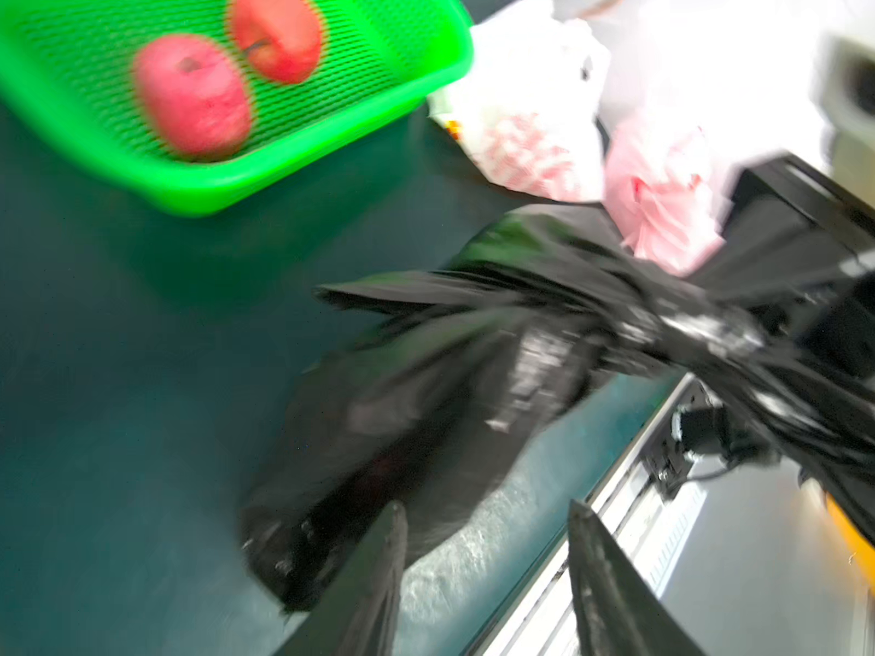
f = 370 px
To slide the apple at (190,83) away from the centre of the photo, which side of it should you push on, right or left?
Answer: right
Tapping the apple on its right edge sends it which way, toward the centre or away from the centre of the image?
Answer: away from the centre
